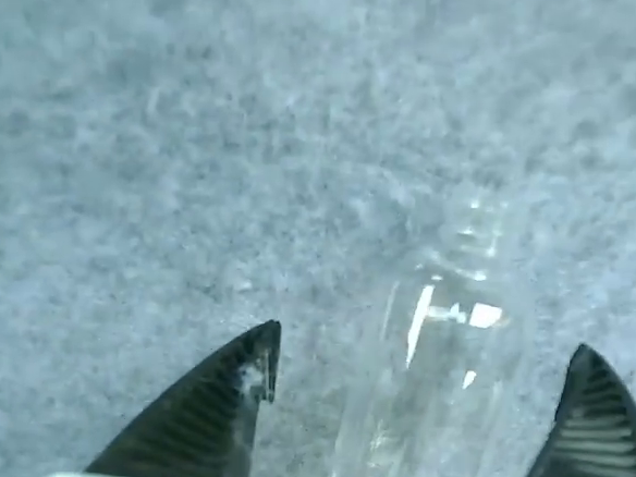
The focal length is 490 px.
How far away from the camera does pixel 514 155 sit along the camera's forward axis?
13.2cm

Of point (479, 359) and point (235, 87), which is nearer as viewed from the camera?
point (235, 87)

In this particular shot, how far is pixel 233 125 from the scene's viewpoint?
0.424ft

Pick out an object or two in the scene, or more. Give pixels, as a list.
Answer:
- clear bottle (448,310)

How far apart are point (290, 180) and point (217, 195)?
0.020 metres

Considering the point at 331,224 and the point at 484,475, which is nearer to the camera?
the point at 331,224

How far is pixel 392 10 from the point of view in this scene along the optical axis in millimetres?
121

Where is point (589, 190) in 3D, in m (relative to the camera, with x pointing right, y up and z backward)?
(0.075, 0.013, -0.135)

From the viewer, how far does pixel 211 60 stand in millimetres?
124

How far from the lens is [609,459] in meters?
0.079

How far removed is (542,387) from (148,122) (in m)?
0.141

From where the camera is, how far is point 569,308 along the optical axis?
14.5cm

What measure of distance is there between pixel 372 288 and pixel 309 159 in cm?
4.2

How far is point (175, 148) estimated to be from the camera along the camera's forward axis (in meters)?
0.131

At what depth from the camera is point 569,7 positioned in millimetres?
121

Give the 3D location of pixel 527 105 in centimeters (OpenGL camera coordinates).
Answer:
(5.5, 3.5, -12.8)

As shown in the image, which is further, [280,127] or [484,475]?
[484,475]

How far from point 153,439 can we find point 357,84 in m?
0.093
